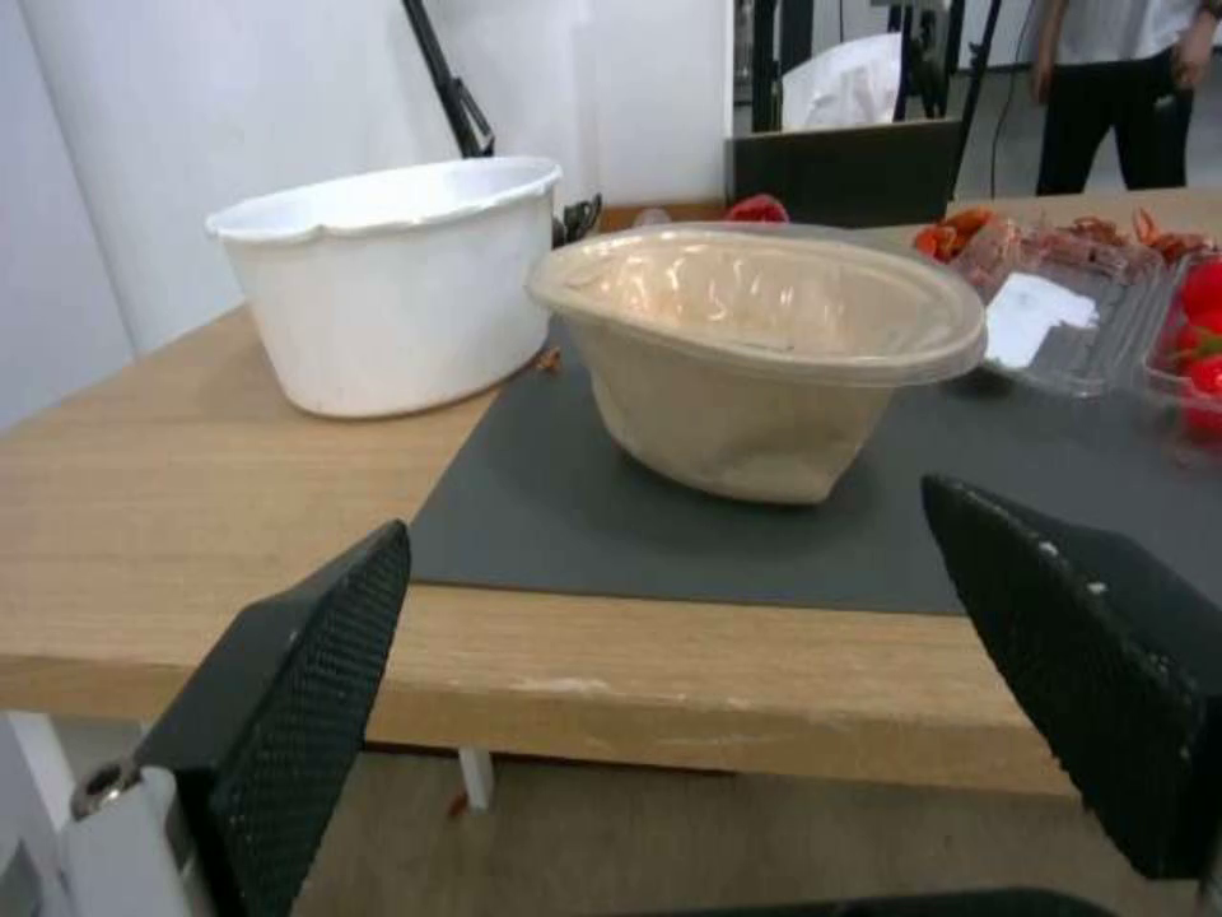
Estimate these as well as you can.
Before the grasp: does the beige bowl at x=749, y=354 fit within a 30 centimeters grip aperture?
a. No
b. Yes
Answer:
b.
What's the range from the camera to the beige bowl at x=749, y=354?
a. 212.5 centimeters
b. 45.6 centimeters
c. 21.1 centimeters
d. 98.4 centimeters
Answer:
c.
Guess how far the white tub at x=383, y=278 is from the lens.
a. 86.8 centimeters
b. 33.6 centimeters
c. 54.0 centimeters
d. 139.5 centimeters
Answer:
b.
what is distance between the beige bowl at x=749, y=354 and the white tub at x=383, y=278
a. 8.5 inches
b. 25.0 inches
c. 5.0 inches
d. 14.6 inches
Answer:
a.
